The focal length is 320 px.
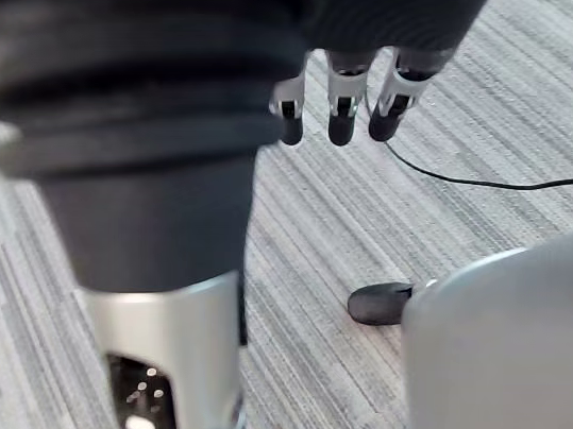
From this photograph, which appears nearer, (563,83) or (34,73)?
(34,73)

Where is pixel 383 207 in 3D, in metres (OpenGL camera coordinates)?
(0.183, 0.013, -0.610)

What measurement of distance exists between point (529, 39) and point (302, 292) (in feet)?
2.200

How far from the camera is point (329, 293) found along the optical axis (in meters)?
0.593

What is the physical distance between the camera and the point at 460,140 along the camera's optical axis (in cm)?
60.5

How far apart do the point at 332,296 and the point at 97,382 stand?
1.660 ft

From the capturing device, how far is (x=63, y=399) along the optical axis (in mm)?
667

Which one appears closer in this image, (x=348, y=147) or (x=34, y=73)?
(x=34, y=73)

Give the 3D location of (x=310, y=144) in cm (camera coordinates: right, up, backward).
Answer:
(5.2, 15.0, -68.9)

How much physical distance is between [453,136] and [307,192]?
298mm

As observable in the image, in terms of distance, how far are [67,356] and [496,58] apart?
108.0cm

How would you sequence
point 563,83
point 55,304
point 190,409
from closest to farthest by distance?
point 190,409
point 563,83
point 55,304

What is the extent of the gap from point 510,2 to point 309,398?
88.0cm

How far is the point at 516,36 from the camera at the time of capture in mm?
638

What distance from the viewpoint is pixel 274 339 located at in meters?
0.596

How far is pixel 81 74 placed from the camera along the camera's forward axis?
0.055 meters

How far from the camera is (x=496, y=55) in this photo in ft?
2.084

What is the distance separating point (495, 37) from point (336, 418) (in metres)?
0.788

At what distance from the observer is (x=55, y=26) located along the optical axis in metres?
0.054

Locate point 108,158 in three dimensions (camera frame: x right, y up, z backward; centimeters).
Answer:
(-3.0, 0.9, -5.4)

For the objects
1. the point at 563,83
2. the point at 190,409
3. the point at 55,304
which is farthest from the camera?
the point at 55,304

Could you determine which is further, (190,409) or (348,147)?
(348,147)

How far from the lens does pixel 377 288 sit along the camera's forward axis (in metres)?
0.543
